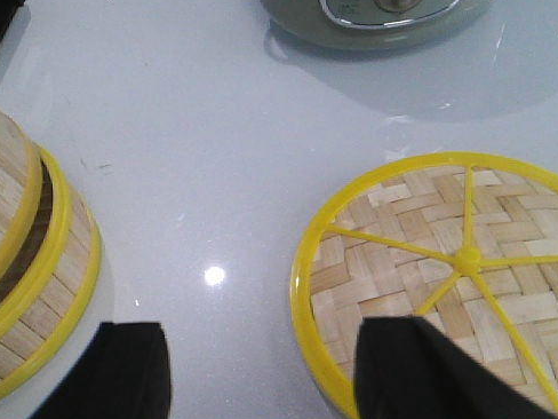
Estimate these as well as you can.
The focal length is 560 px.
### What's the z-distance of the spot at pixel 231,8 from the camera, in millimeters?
608 mm.

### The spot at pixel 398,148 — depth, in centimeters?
46.5 cm.

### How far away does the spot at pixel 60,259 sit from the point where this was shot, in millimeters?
377 mm.

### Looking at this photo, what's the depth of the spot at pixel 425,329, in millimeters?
100 mm.

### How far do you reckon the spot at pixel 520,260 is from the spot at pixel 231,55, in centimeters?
34.1 cm.

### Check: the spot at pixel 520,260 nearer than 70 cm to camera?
Yep.

